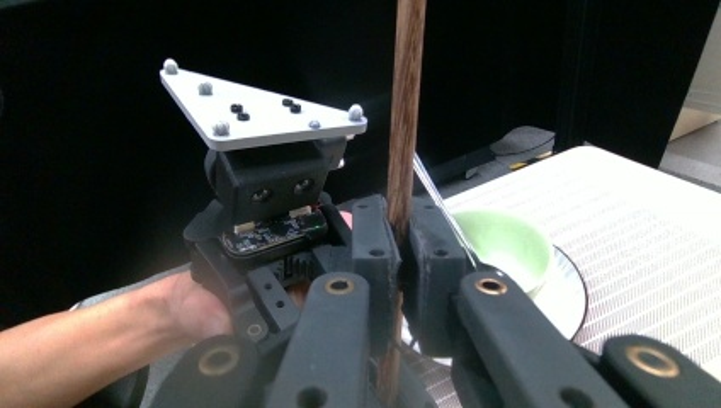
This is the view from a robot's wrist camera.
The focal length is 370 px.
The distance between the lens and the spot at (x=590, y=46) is 1296 millimeters.
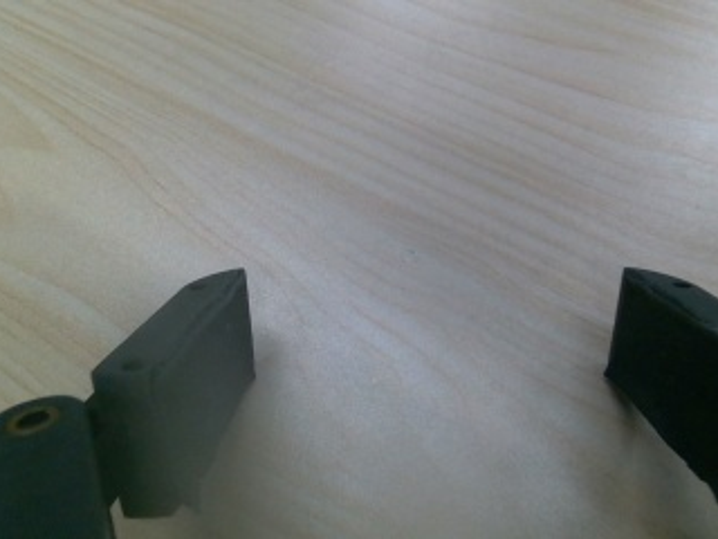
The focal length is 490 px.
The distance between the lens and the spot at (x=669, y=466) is 90 millimeters.
